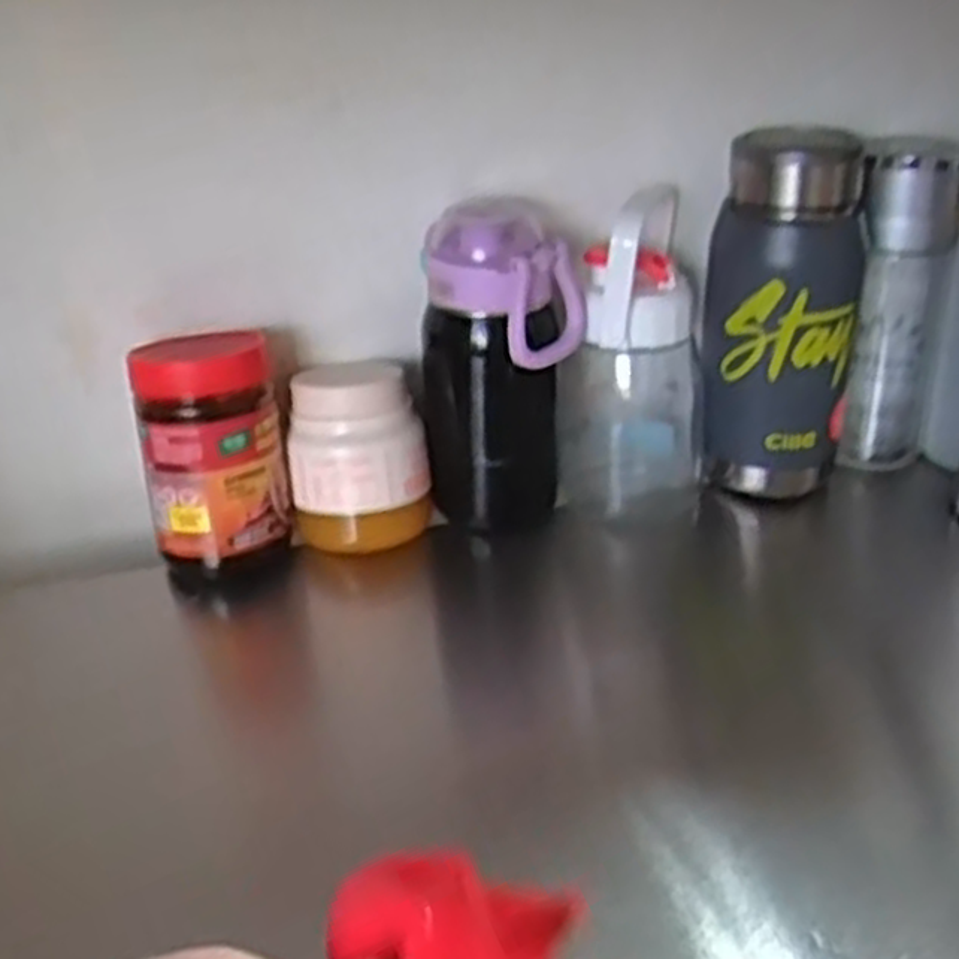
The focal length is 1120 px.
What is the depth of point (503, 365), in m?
0.62
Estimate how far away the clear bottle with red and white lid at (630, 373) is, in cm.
68.8
